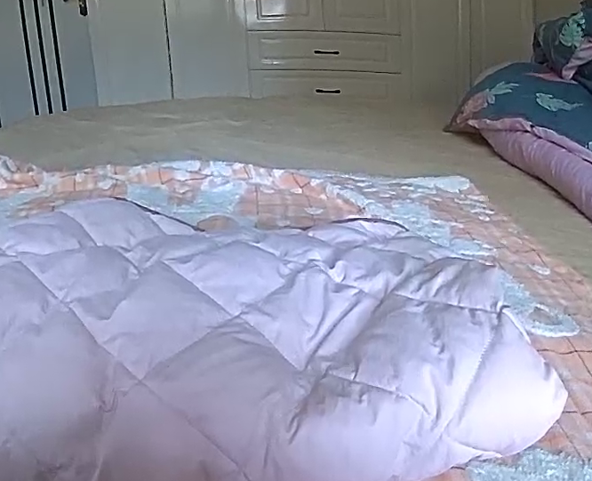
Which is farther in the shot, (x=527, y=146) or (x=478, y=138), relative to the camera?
(x=478, y=138)

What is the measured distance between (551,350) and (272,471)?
0.320 metres

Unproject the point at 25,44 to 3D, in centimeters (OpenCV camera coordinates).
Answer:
(-161.9, -133.9, 303.8)

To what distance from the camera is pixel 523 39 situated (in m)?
2.759

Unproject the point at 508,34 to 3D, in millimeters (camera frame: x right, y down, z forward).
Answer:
(1227, -1175, 2745)

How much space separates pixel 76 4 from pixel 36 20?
0.979 ft

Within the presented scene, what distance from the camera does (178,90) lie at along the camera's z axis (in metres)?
2.760

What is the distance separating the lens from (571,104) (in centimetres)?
110.7

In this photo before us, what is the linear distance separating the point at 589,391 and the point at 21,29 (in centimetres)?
356.4

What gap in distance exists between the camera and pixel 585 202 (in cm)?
85.8

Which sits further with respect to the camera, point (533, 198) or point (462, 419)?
point (533, 198)

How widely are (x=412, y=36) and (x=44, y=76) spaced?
2.222 m

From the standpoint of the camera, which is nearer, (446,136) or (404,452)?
(404,452)

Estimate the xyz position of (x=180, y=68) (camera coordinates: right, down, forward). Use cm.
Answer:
(-55.4, -91.0, 272.1)

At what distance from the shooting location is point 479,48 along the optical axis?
2.774 m

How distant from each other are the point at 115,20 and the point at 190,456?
2.805 m

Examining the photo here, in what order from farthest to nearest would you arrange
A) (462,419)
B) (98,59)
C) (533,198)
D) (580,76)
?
(98,59) → (580,76) → (533,198) → (462,419)

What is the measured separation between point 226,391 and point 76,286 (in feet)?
0.403

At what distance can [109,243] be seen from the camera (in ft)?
1.334

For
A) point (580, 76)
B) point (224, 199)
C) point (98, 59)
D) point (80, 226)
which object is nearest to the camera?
point (80, 226)

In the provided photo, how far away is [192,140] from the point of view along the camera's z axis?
1216 mm

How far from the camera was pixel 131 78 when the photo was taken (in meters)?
2.707

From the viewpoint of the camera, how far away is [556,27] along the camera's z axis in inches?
49.79
